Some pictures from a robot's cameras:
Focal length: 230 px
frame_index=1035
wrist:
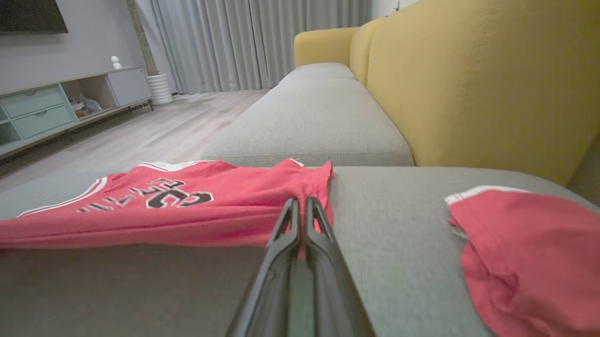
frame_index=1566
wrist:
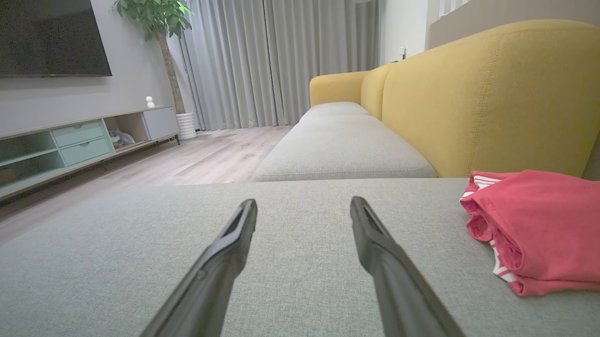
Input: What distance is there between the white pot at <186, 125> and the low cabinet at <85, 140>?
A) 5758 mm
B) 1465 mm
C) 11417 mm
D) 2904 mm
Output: B) 1465 mm
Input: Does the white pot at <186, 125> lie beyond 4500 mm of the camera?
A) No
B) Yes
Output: A) No
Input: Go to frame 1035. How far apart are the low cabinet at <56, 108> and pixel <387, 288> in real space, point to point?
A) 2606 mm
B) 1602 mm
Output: A) 2606 mm
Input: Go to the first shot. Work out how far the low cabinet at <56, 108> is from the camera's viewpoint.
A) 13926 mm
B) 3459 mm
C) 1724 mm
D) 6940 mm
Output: C) 1724 mm
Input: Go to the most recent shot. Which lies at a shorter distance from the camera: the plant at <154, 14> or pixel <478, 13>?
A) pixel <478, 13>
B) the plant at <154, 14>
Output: A) pixel <478, 13>
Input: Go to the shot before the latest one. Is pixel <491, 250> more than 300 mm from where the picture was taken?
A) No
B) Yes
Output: A) No
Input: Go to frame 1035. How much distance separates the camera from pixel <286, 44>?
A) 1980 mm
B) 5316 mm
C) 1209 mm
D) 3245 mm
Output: D) 3245 mm
